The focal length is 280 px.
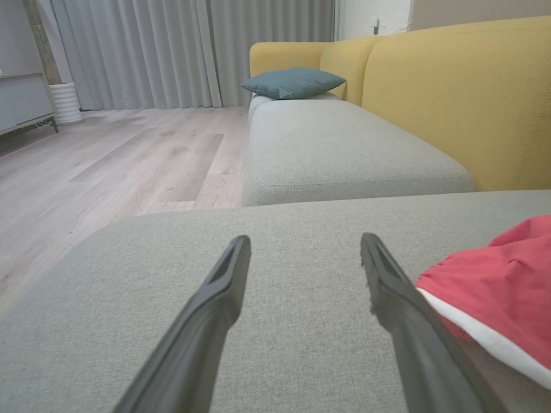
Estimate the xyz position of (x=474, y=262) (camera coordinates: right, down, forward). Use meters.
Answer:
(0.157, 0.044, 0.203)

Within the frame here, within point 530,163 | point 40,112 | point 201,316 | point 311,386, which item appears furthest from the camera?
point 40,112

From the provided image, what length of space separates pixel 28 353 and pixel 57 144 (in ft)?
8.354

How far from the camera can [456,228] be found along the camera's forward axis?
0.340 metres

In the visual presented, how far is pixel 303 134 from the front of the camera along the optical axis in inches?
33.16

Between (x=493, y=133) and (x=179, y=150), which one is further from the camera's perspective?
(x=179, y=150)

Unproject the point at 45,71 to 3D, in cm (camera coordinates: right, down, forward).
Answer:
(-211.7, -124.4, 275.1)

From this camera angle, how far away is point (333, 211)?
0.419m

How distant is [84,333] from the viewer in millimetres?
254

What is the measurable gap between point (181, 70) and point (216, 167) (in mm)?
2354

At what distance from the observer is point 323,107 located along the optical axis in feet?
4.216

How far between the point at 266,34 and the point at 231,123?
1373 mm

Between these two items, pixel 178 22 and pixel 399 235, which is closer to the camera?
pixel 399 235

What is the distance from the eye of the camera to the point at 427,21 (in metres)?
1.402

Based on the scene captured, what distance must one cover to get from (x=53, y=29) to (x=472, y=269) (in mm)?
4269

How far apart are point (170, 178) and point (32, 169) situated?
3.025ft

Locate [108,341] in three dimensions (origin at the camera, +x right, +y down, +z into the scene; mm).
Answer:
(-141, 115, 243)

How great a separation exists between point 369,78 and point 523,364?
4.968ft

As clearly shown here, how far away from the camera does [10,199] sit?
4.648ft

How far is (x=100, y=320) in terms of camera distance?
26.5 cm

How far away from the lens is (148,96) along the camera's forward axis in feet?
11.746

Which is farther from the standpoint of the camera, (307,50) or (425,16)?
(307,50)

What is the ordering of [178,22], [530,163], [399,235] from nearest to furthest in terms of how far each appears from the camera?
[399,235], [530,163], [178,22]
